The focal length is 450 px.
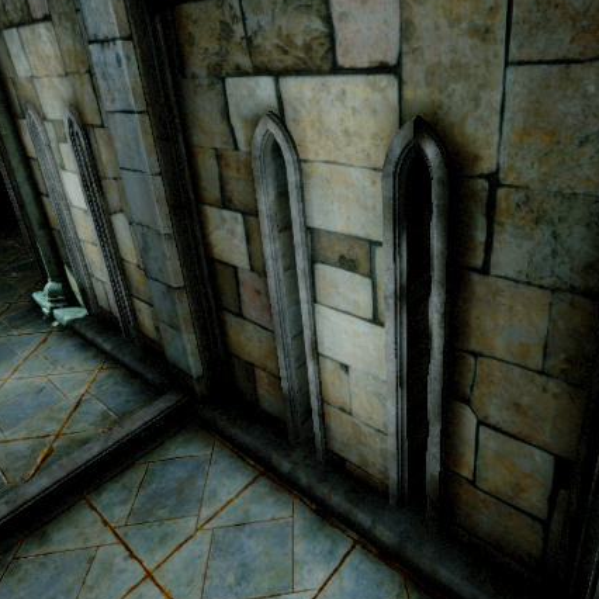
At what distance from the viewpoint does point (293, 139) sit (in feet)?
8.15

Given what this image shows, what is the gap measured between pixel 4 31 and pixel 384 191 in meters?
4.72

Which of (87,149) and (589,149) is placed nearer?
(589,149)

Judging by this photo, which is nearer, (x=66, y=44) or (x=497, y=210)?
(x=497, y=210)

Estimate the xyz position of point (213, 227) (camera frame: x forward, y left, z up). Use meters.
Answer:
(3.43, 0.63, 0.56)

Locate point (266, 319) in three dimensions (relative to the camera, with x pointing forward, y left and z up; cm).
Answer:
(343, 22, -13)

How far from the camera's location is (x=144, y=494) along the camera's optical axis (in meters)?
3.77

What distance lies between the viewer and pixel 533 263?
1.81 meters

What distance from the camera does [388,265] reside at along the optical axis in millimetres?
2316

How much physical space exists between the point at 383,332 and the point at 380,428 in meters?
0.75

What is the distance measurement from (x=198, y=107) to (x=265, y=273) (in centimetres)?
119

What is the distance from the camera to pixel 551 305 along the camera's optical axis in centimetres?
183

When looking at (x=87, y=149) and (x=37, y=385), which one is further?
(x=37, y=385)

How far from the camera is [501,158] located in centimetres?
171

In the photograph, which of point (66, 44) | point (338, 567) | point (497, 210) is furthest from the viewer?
point (66, 44)

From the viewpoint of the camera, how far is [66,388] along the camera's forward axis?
5063mm

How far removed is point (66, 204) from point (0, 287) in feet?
10.3

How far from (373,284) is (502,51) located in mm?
1347

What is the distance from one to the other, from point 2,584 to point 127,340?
2524 mm

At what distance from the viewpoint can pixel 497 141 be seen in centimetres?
170

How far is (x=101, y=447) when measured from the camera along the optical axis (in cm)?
403

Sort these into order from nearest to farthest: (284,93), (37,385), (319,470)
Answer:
(284,93)
(319,470)
(37,385)

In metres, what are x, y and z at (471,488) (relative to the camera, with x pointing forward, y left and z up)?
(2.64, -1.01, -1.08)
